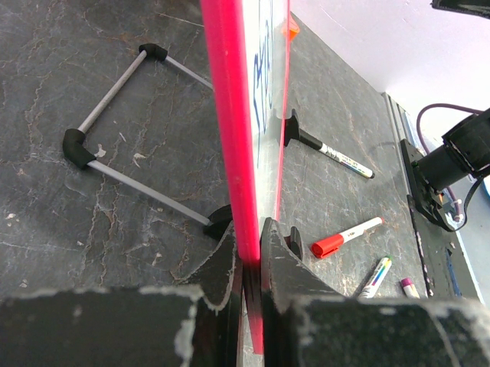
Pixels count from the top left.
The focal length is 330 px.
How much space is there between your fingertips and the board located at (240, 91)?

~9.4cm

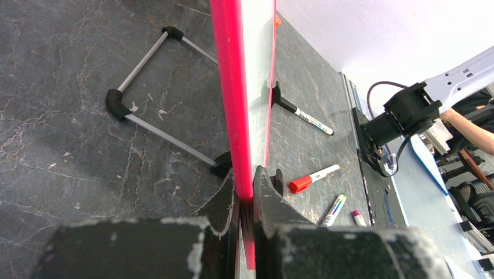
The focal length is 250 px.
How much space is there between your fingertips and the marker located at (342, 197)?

~23.8cm

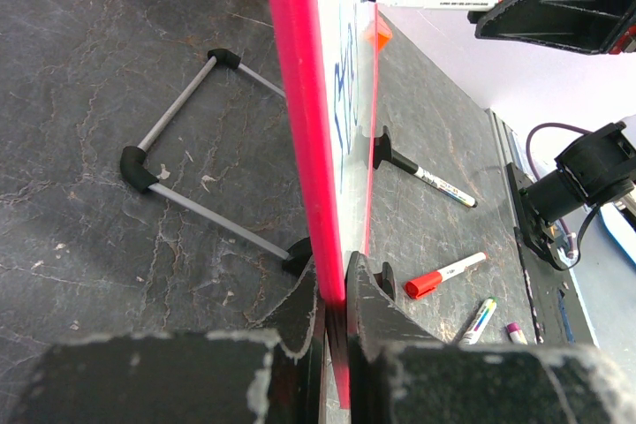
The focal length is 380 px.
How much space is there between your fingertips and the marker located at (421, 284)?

~15.2cm

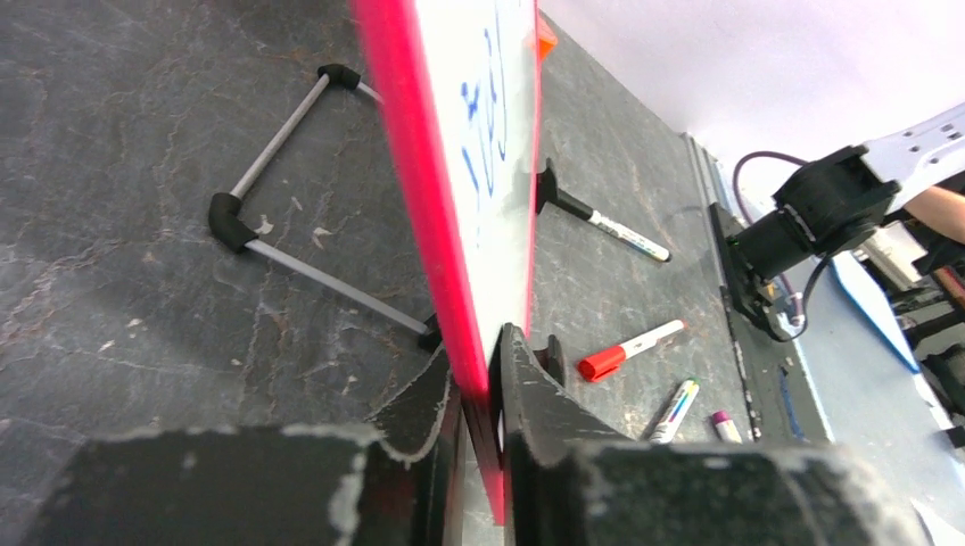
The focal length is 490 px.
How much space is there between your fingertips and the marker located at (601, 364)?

~15.0cm

